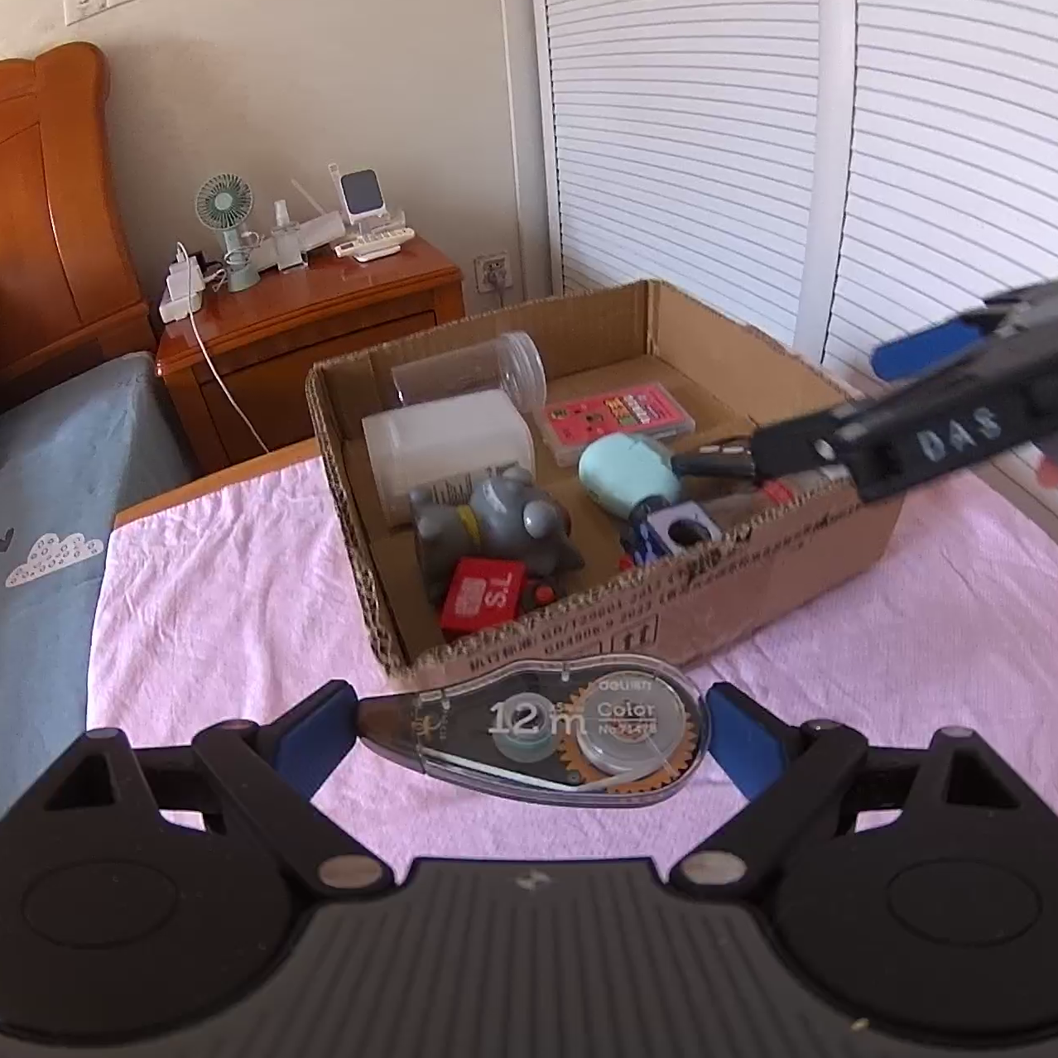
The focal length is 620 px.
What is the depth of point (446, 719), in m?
0.14
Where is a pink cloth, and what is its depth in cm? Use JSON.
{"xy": [228, 606], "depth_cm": 31.2}
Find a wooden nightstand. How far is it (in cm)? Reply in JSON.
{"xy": [265, 333], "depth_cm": 78.0}
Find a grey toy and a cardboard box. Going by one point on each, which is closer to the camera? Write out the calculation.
Grey toy: pixel (508, 520), depth ≈ 26.3 cm
Cardboard box: pixel (674, 609), depth ≈ 22.6 cm
Compare the depths: 22.6 < 26.3
Closer: cardboard box
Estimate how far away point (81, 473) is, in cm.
58.6
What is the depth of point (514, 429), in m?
0.32
